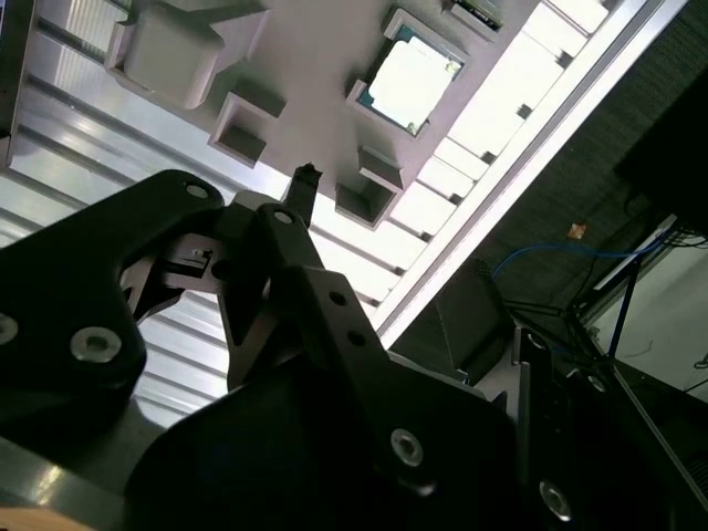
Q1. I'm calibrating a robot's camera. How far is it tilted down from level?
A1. 58°

